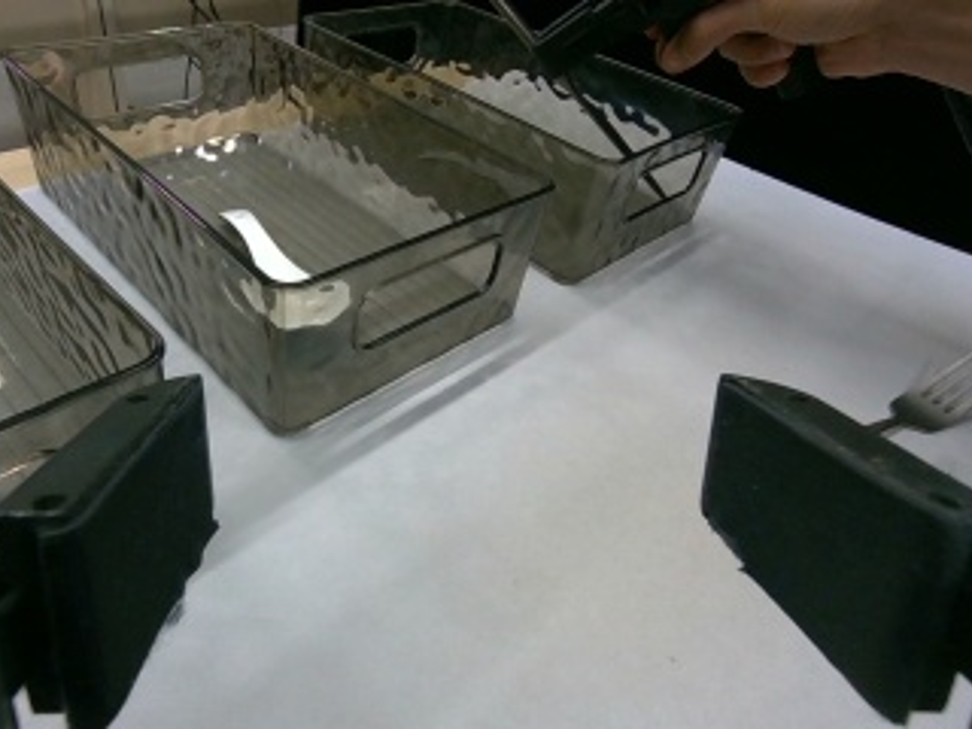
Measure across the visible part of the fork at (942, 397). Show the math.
Physical size ≈ 2.7 cm
Endpoints: (927, 377), (958, 418)
Size in the image = √((958 − 927)² + (418 − 377)²) = 51 px
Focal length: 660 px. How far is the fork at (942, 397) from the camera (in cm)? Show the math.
Distance from the camera = focal length × physical size / size in the image = 660 × 2.7 / 51 = 34.9 cm
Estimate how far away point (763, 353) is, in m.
0.351
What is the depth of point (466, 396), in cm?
30.0
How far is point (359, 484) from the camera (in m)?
0.256
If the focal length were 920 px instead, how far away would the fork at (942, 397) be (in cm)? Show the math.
Distance from the camera = focal length × physical size / size in the image = 920 × 2.7 / 51 = 48.7 cm
